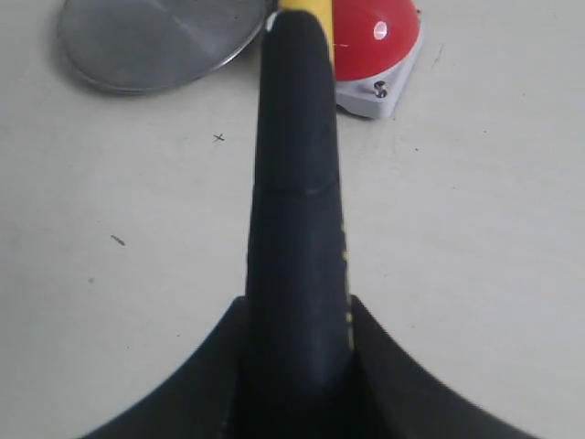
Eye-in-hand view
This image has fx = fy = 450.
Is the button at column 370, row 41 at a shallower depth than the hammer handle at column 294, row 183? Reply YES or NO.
NO
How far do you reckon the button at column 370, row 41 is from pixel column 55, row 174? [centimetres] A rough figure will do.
They're about 26 centimetres apart.
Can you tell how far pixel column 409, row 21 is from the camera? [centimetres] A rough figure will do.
31 centimetres or so.
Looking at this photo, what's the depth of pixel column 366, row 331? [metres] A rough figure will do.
It's about 0.09 metres away.
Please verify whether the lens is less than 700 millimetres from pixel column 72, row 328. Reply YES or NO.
YES
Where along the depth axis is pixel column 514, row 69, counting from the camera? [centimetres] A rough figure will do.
Approximately 34 centimetres.
